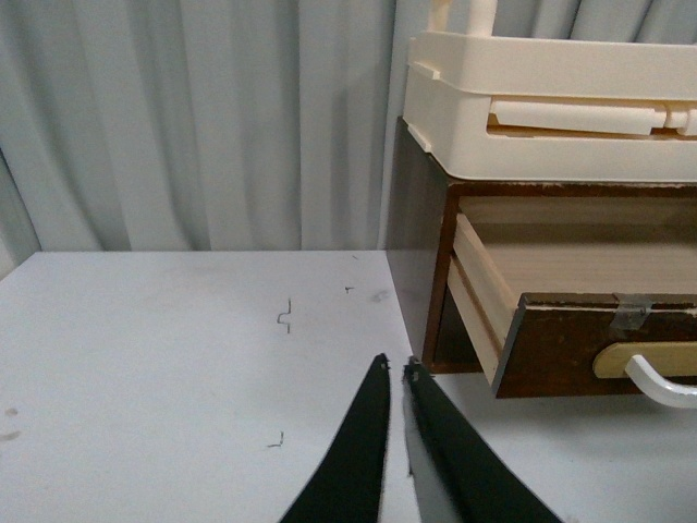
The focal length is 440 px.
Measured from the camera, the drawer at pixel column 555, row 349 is 258 mm away.
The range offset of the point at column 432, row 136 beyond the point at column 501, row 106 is 79 mm.
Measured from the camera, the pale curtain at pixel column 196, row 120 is 574 mm away.
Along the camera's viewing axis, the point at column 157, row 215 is 641 mm out.
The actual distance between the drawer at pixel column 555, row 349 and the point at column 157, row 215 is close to 572 mm.
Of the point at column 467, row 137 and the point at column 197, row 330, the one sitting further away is the point at column 197, row 330.
